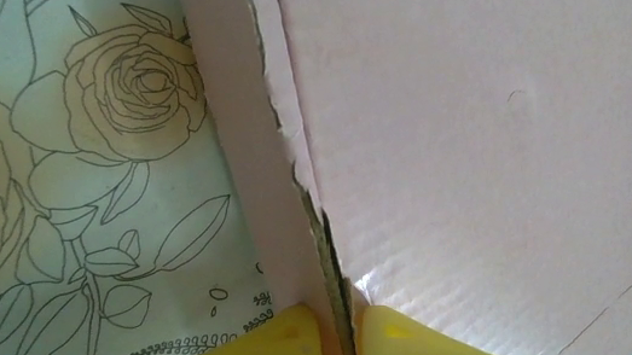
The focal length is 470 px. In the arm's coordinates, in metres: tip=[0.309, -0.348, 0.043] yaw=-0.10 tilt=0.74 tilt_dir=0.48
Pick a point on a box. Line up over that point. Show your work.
Box: pixel (488, 112)
Spot straight below the gripper: (280, 297)
Error right in the image ≈ 0.037 m
Error up in the image ≈ 0.044 m
Image right, in the arm's axes = (cos(yaw), sin(yaw)) = (cos(-0.10), sin(-0.10)) = (0.995, -0.100)
Image up, in the arm's axes = (-sin(yaw), cos(yaw)) = (0.100, 0.995)
Move = error right · image right + error up · image up = 0.037 · (0.995, -0.100) + 0.044 · (0.100, 0.995) = (0.041, 0.040) m
New position = tip + move = (0.309, -0.348) + (0.041, 0.040) = (0.350, -0.308) m
Length of the move = √(0.041² + 0.040²) = 0.057 m
Lined up already (within 0.02 m)? 0.057 ≥ 0.02, so no
